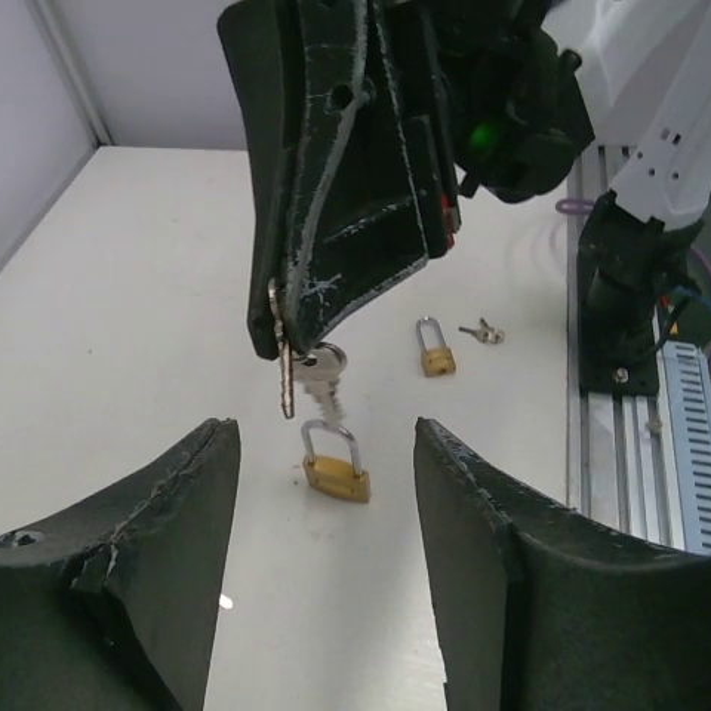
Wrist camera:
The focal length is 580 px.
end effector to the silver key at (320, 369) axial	4 cm
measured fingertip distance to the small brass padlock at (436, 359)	44 cm
